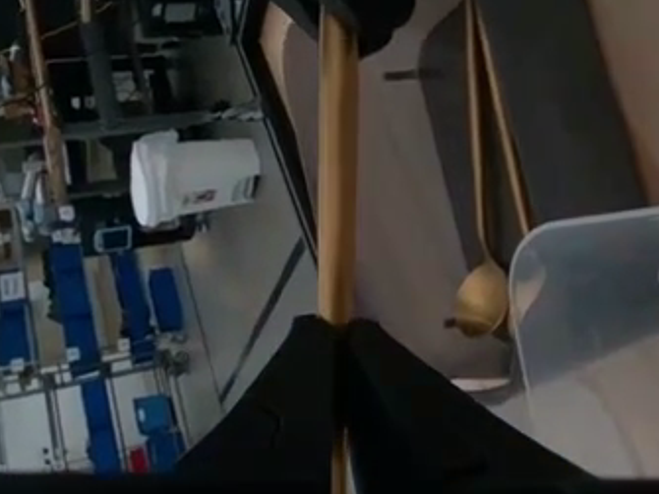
* **point column 423, row 162 vs point column 201, row 252 farther:** point column 201, row 252
* **Euclidean distance point column 59, row 284 to point column 168, row 168:** 172 centimetres
* **direct distance point column 201, row 252–point column 18, row 388:** 166 centimetres
* **point column 168, row 168 camera range:** 330 centimetres
* **point column 18, row 388 compared to point column 183, row 30, nearer:** point column 183, row 30
* **distance from camera to point column 59, row 284:** 444 centimetres
